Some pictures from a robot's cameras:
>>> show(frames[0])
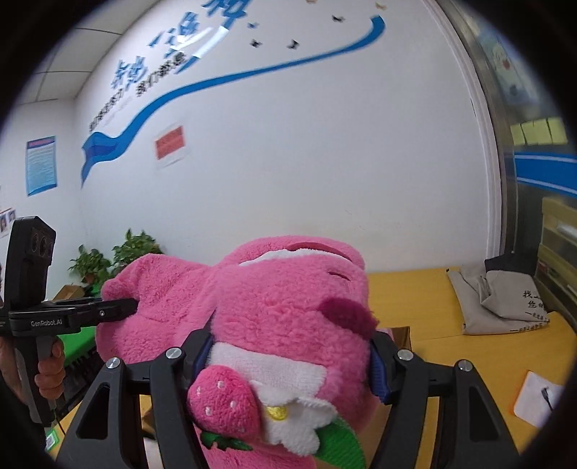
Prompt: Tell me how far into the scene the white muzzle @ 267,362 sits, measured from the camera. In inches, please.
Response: The camera depth at the white muzzle @ 267,362 is 2.7 in.

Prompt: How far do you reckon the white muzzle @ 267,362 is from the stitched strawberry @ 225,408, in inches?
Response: distance from the white muzzle @ 267,362 to the stitched strawberry @ 225,408 is roughly 0.9 in

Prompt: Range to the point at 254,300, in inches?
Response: Measured from the camera, the point at 254,300 is 3.3 in away.

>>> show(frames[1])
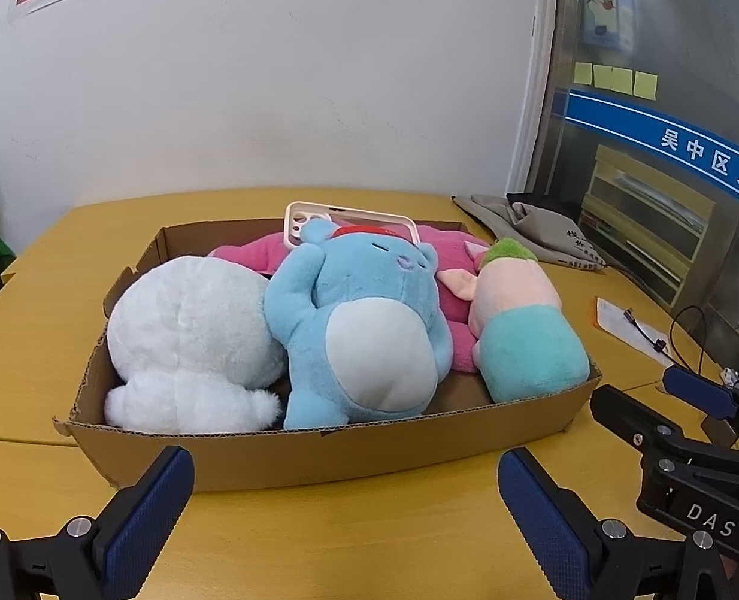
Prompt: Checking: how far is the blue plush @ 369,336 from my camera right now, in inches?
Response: Relative to the camera, the blue plush @ 369,336 sits at a depth of 10.3 in.

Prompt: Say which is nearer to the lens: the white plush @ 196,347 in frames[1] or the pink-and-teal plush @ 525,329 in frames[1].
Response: Comparing the white plush @ 196,347 in frames[1] with the pink-and-teal plush @ 525,329 in frames[1], the nearer to the camera is the white plush.

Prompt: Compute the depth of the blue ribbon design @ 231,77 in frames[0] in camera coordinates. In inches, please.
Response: The range from the camera to the blue ribbon design @ 231,77 in frames[0] is 29.6 in.

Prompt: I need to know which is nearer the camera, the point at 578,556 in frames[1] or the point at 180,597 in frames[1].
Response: Comparing the point at 578,556 in frames[1] and the point at 180,597 in frames[1], the smaller distance from the camera belongs to the point at 578,556 in frames[1].

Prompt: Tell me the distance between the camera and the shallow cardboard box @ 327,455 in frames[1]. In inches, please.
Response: Measured from the camera, the shallow cardboard box @ 327,455 in frames[1] is 9.1 in away.

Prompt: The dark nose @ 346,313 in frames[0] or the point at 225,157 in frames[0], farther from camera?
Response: Between the dark nose @ 346,313 in frames[0] and the point at 225,157 in frames[0], the greater distance from the camera belongs to the point at 225,157 in frames[0].

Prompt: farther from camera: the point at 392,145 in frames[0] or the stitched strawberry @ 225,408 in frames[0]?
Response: When the point at 392,145 in frames[0] and the stitched strawberry @ 225,408 in frames[0] are compared by camera distance, the farther is the point at 392,145 in frames[0].

